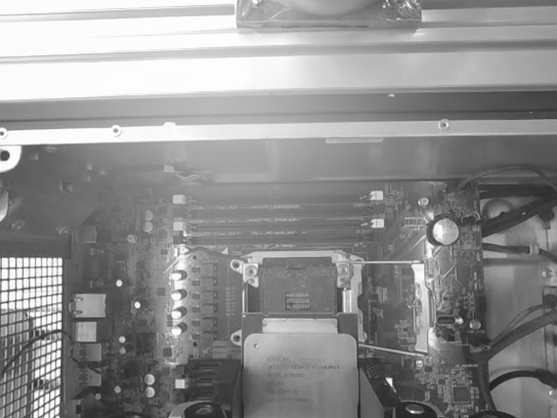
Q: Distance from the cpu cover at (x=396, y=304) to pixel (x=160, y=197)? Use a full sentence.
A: Taking depth into account, pixel (x=160, y=197) and the cpu cover at (x=396, y=304) are 201 mm apart.
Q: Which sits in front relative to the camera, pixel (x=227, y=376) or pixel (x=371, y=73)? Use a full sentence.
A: Between pixel (x=227, y=376) and pixel (x=371, y=73), the one closer to the camera is pixel (x=227, y=376).
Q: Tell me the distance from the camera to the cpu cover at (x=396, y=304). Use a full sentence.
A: From the viewpoint of this photo, the cpu cover at (x=396, y=304) is 308 mm away.
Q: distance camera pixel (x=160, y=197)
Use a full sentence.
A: As far as I can tell, pixel (x=160, y=197) is 320 mm from the camera.
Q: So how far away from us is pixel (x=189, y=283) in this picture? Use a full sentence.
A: The distance between the camera and pixel (x=189, y=283) comes out to 312 mm.
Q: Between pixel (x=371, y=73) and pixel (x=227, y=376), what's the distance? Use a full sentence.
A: As the crow flies, pixel (x=371, y=73) to pixel (x=227, y=376) is 285 mm.
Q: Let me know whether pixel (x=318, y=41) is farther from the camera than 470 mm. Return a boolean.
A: False
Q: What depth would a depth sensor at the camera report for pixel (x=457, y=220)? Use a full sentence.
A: The depth of pixel (x=457, y=220) is 315 mm.
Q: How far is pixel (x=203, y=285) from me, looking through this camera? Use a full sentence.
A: As far as I can tell, pixel (x=203, y=285) is 306 mm from the camera.
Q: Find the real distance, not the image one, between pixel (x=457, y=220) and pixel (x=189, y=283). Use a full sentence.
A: The distance from pixel (x=457, y=220) to pixel (x=189, y=283) is 212 mm.
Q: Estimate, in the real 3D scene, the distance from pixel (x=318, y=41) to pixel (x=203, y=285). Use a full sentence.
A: The vector from pixel (x=318, y=41) to pixel (x=203, y=285) has a length of 226 mm.
